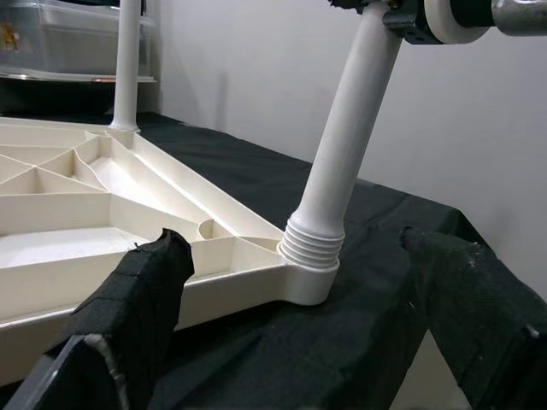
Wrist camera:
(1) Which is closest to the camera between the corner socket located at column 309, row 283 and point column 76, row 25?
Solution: The corner socket located at column 309, row 283.
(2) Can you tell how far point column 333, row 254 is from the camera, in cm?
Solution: 27.4 cm.
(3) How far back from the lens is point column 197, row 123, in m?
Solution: 0.865 m.
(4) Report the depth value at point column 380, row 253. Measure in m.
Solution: 0.389 m.
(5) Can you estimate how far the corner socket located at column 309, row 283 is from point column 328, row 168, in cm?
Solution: 9.0 cm.
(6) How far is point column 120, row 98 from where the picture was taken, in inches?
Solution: 22.5 in.
